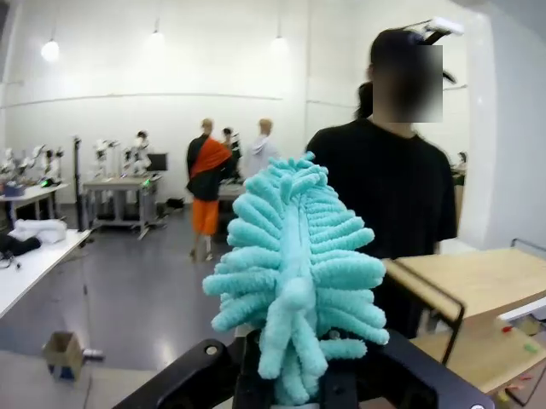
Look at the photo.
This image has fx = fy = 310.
[request] How far away from the viewer does the point at (37, 387) sit? Answer in m. A rough figure will do. Answer in JSON.
[reply] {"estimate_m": 1.2}
[request] How far away from the viewer does the point at (49, 159) sit? Answer in m. A rough figure will do. Answer in JSON.
[reply] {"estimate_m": 4.2}
[request] How far away from the viewer does the point at (292, 31) sit? Answer in m. A rough figure will do. Answer in JSON.
[reply] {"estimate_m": 5.4}
